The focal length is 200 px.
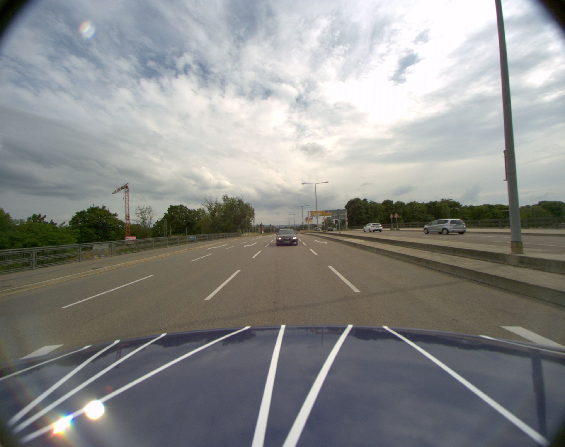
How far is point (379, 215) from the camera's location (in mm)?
76872

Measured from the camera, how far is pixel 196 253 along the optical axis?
15.2m

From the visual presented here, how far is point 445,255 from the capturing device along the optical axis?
25.4 feet

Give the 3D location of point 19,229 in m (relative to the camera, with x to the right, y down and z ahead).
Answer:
(-57.08, 0.76, 42.87)

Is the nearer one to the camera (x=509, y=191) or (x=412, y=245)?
(x=509, y=191)

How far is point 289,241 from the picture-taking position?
1682 centimetres

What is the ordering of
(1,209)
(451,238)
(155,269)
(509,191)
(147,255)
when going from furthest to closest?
(1,209) → (451,238) → (147,255) → (155,269) → (509,191)

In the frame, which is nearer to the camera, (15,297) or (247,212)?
(15,297)

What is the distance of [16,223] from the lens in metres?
43.1

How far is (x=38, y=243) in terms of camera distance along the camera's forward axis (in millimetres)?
41540

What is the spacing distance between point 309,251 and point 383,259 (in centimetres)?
495

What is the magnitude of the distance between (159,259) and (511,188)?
16.4 metres

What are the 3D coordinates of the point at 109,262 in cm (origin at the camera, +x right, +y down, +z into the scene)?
(-1011, 214, 1150)

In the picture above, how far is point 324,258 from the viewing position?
10.2 meters

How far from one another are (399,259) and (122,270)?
12886 mm

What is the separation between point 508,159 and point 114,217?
82157 mm

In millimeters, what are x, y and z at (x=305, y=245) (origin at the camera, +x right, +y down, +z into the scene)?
(1957, 1747, 17641)

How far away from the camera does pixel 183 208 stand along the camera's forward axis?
7247 centimetres

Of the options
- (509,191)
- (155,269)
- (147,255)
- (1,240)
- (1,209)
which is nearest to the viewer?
(509,191)

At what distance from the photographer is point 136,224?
6481 cm

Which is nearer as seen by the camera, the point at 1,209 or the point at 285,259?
the point at 285,259

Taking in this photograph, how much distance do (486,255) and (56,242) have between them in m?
69.0

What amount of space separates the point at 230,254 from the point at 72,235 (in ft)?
177
